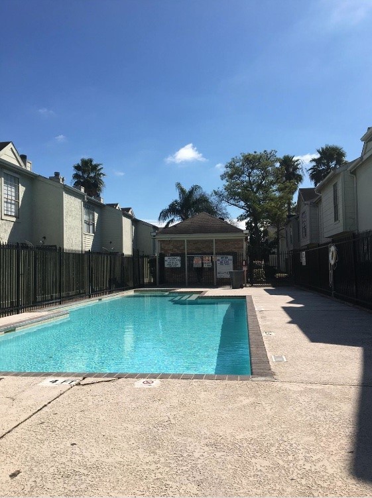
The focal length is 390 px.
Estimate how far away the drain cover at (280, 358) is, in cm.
550.0
